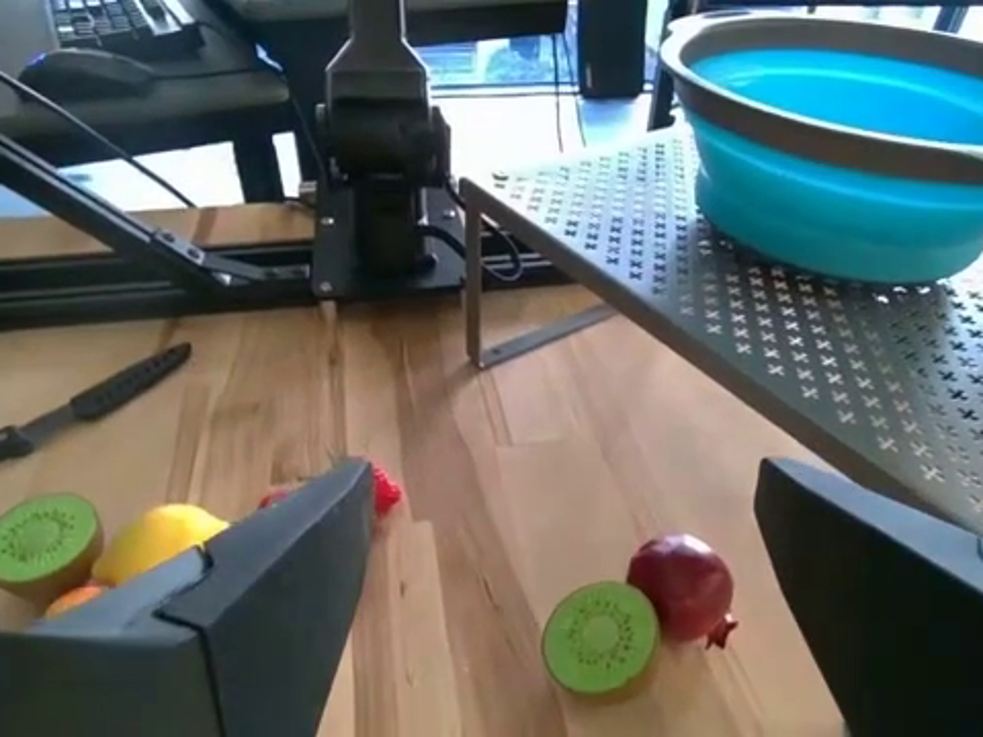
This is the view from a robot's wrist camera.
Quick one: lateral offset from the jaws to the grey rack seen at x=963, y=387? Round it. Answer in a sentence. The left/right gap between the gripper fingers and the grey rack seen at x=963, y=387 measures 16 cm right.
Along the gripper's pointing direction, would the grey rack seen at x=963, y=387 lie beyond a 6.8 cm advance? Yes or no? yes
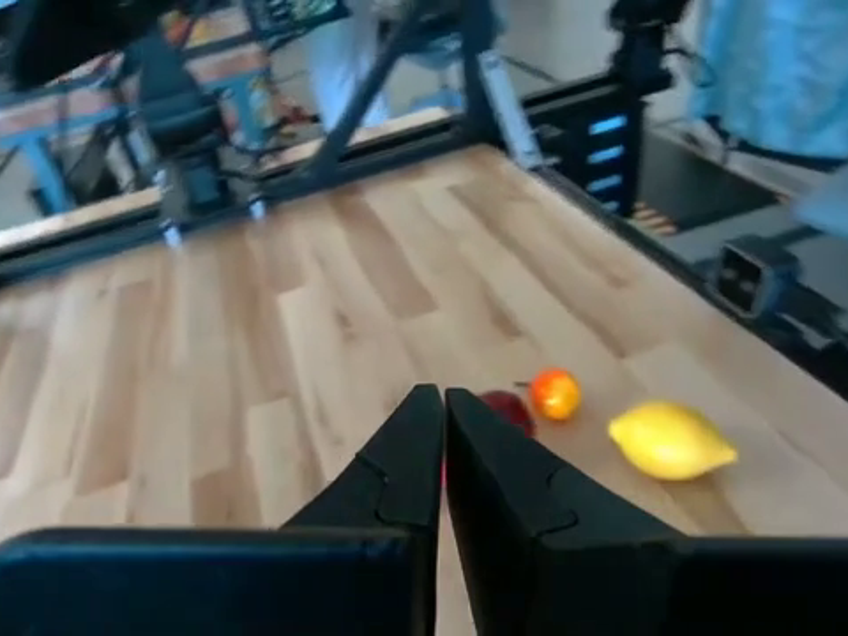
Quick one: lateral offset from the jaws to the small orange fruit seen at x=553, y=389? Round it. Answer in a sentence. The left/right gap between the gripper fingers and the small orange fruit seen at x=553, y=389 measures 9 cm right.
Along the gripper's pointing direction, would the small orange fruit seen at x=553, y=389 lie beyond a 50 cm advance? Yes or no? no
